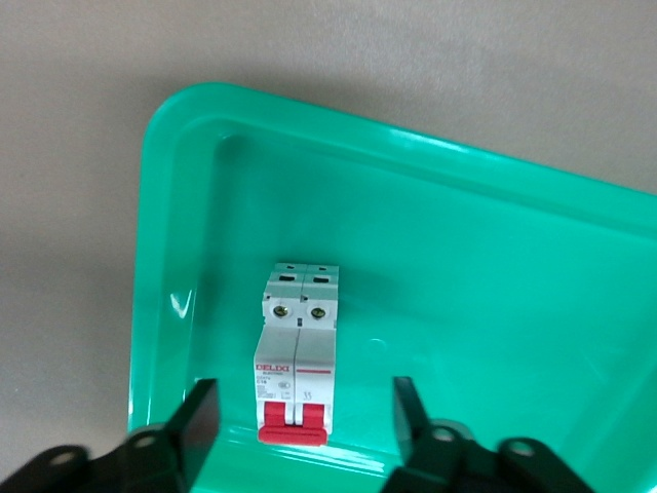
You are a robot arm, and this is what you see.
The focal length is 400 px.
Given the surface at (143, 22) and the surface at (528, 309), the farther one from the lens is the surface at (528, 309).
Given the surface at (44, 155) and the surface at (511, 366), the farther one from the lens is the surface at (511, 366).
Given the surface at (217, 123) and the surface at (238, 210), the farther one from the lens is the surface at (238, 210).
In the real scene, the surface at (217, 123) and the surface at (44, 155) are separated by 4.1 inches, point to point.
